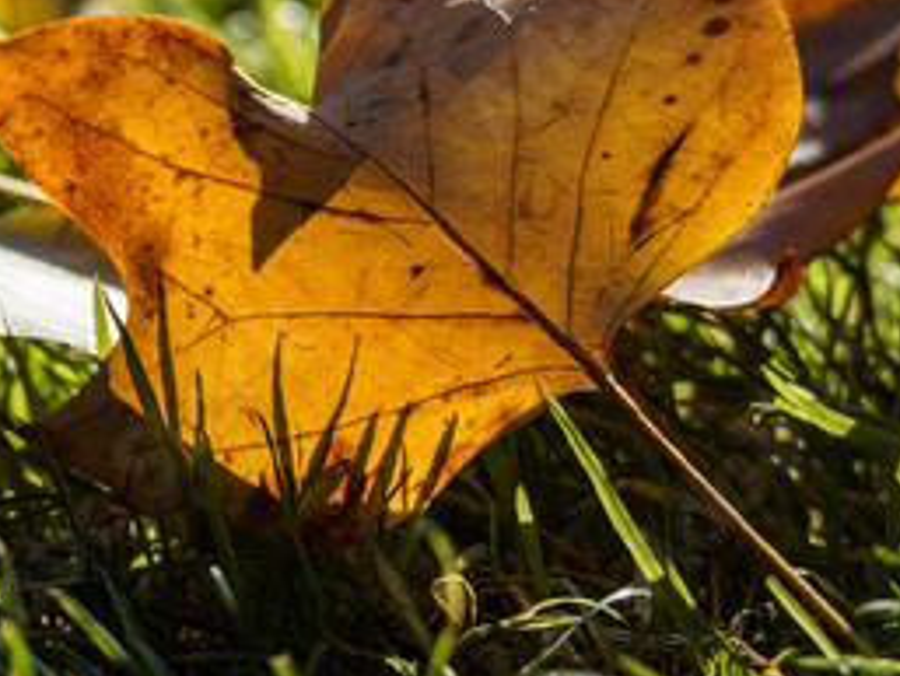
Query: How far away from the viewer does the dry fallen leaf near (x=400, y=201) sit?
a. 41.3 cm b. 72.3 cm
Result: a
